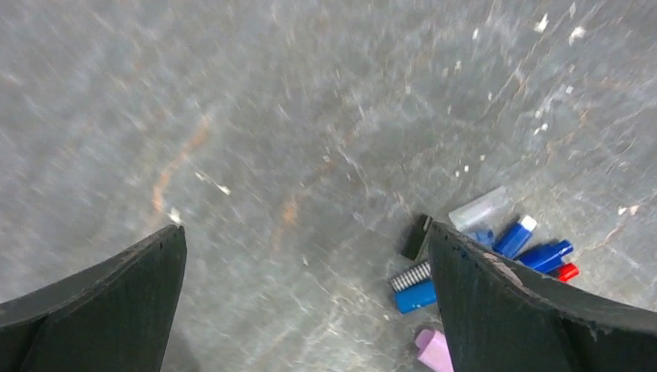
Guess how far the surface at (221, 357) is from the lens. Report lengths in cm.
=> Approx. 31.9 cm.
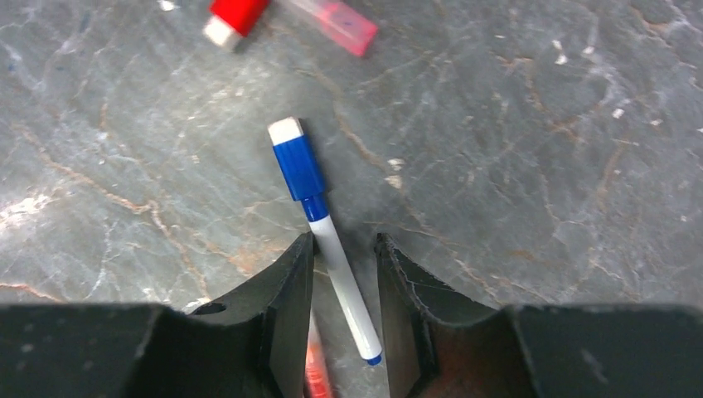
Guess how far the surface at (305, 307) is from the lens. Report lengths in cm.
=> Approx. 10.0 cm.
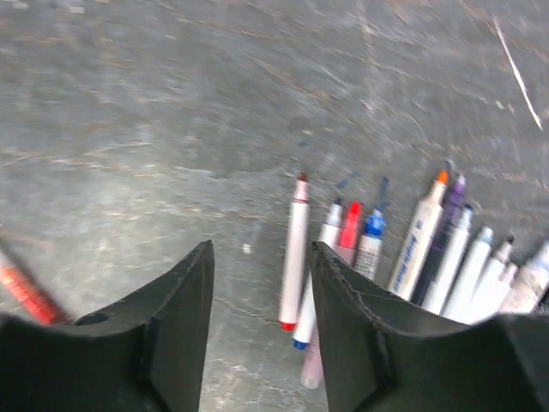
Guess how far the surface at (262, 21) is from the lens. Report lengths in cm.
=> Approx. 21.0 cm.
